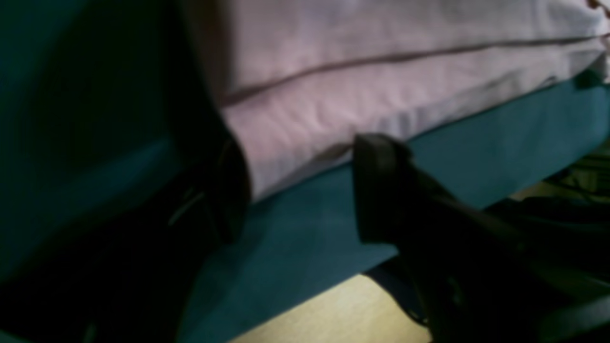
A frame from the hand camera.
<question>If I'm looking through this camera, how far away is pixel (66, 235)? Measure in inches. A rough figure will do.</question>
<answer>4 in, roughly.</answer>
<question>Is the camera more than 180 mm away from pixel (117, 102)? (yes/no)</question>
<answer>no</answer>
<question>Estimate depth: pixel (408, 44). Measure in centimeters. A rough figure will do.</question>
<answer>14 cm.</answer>
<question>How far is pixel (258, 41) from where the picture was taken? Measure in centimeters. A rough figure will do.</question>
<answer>11 cm from the camera.</answer>
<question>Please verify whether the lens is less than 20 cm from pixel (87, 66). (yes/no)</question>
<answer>yes</answer>
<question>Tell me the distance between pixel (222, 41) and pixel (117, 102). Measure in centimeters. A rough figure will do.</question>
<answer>The distance is about 4 cm.</answer>
